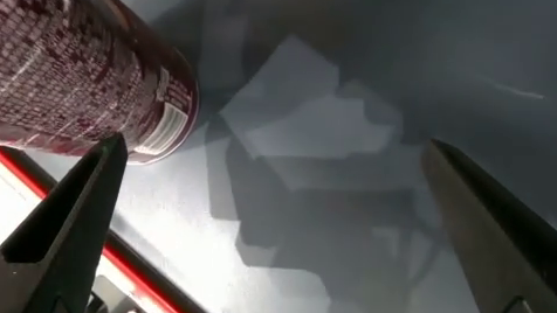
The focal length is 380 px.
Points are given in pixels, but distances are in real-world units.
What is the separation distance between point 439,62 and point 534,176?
0.243 ft

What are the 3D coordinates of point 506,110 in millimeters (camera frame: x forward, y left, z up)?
(203, -116, 24)

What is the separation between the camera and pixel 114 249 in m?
0.199

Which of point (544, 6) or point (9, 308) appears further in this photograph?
point (544, 6)

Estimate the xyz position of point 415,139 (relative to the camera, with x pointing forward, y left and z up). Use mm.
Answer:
(203, -70, 9)

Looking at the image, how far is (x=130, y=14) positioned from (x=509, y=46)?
18.7 cm

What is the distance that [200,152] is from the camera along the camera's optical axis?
0.670ft

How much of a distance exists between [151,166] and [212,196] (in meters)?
0.038

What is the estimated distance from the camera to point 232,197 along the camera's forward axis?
201 millimetres

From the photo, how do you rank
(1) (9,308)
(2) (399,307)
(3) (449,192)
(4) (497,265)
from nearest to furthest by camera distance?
1. (1) (9,308)
2. (4) (497,265)
3. (3) (449,192)
4. (2) (399,307)

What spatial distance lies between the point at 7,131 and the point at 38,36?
3.3 centimetres

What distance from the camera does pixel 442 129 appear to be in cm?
20.3

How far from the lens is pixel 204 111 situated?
0.206 m

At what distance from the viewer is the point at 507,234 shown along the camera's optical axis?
3.40 inches

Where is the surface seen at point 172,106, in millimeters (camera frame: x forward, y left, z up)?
(173, 49, 23)

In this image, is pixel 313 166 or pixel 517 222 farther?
pixel 313 166

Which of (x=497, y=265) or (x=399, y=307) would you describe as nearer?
(x=497, y=265)

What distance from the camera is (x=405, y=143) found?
20.3 centimetres

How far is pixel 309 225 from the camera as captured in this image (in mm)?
199

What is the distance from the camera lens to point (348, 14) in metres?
0.210

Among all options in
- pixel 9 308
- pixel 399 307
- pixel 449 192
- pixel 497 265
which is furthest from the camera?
pixel 399 307

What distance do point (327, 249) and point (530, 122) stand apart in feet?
0.399

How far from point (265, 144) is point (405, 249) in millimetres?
89
